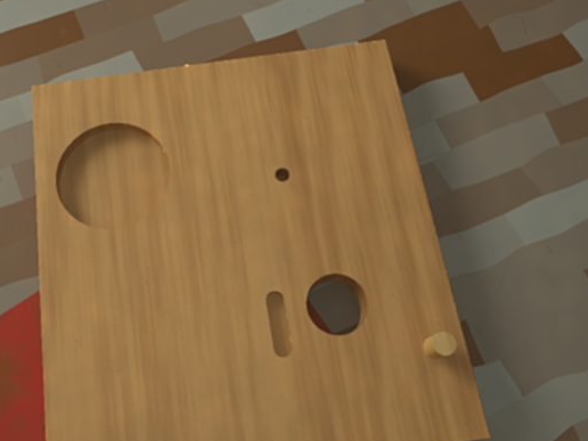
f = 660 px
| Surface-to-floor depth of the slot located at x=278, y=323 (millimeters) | 5 millimeters |
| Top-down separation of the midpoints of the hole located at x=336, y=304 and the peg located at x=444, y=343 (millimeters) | 41 millimeters |
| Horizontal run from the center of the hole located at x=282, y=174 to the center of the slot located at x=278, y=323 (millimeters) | 63 millimeters |
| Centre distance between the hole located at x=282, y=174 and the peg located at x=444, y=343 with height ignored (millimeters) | 92 millimeters |
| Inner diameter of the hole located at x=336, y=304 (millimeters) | 25 millimeters |
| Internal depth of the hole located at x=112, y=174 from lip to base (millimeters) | 7 millimeters |
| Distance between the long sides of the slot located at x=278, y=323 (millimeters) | 7 millimeters |
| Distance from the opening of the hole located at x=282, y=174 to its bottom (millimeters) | 10 millimeters |
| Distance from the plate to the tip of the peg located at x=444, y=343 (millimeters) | 14 millimeters |
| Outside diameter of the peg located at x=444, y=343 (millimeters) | 9 millimeters |
